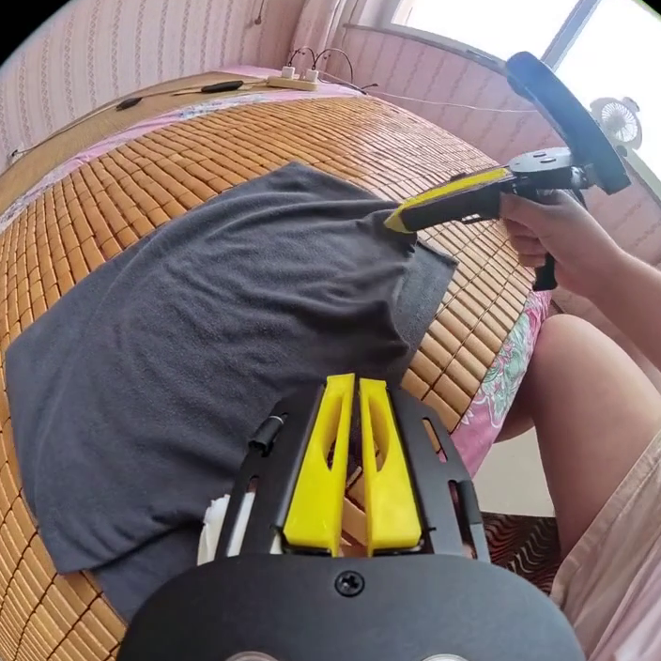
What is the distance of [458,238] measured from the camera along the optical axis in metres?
0.37

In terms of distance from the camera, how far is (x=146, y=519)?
5.26 inches

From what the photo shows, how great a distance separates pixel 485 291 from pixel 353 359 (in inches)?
9.19

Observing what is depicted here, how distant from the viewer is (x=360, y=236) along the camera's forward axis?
315 millimetres

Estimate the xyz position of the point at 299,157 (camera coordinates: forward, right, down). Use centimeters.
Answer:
(42.7, -6.0, -31.1)

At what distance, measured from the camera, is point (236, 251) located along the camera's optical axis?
0.885ft

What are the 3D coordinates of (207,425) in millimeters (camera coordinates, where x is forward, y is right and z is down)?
(179, -95, 68)

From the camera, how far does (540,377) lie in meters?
0.31

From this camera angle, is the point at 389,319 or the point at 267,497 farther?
the point at 389,319

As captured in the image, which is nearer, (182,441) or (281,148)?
(182,441)

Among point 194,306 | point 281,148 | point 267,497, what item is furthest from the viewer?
point 281,148

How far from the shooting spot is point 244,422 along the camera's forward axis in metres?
0.18

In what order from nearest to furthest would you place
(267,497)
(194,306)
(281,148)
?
(267,497) < (194,306) < (281,148)

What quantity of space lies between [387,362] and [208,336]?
159mm

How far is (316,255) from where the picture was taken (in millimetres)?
282

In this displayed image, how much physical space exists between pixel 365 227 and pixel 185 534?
0.36 metres

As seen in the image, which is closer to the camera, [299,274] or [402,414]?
[402,414]

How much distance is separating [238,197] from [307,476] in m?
0.35

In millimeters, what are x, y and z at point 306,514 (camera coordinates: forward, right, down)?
(58, -7, 48)

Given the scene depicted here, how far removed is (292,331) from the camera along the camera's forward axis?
0.756ft

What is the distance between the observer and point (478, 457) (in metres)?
0.23

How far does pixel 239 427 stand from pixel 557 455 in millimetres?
382

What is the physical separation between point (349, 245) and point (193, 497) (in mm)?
287
